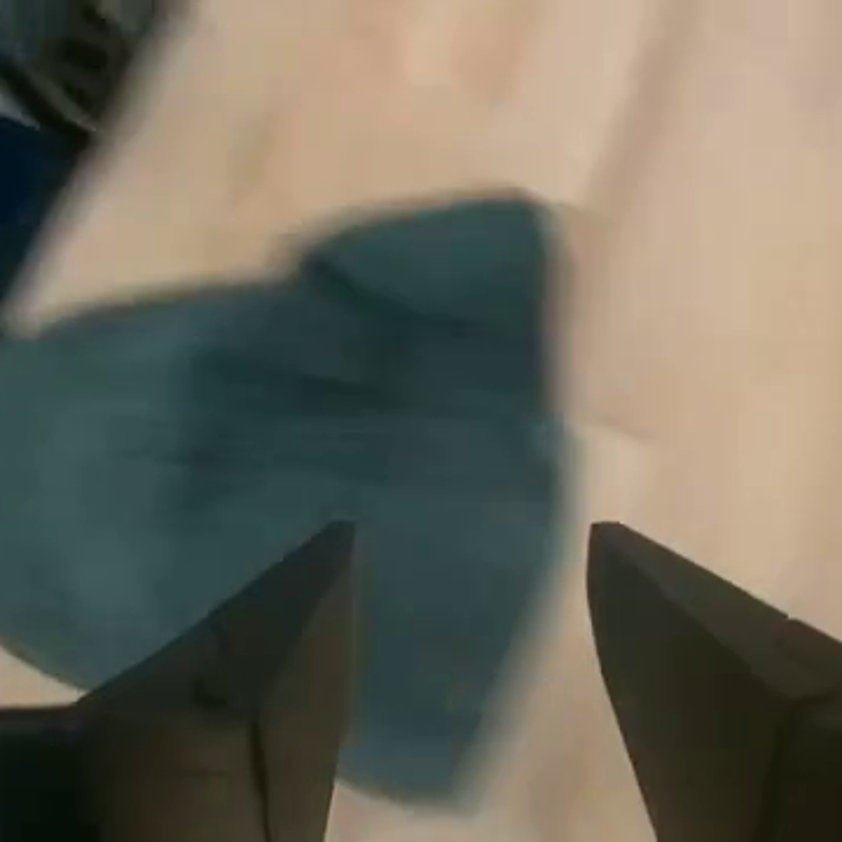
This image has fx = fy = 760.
The blurred green hat at (x=251, y=492) lies ahead of the gripper tips, along the gripper axis, by 14 cm.
The TCP must translate sideways to align with the blurred green hat at (x=251, y=492), by 6 cm to the left.
